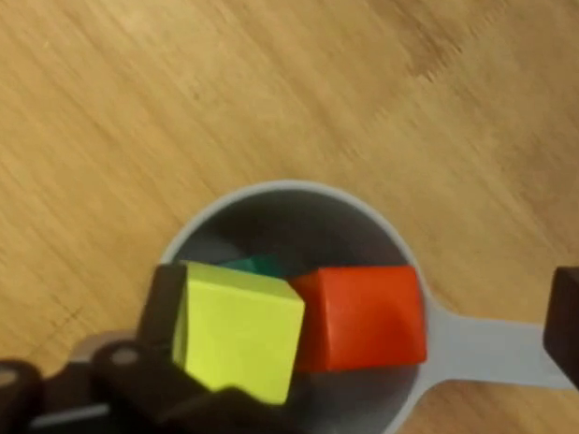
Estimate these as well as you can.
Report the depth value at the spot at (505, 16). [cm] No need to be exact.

30

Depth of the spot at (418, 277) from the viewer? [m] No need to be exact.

0.20

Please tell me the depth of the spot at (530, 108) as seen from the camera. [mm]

297

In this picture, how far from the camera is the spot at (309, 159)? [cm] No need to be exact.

26

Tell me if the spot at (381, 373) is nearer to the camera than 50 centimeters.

Yes.

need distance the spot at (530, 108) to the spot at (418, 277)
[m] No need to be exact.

0.13

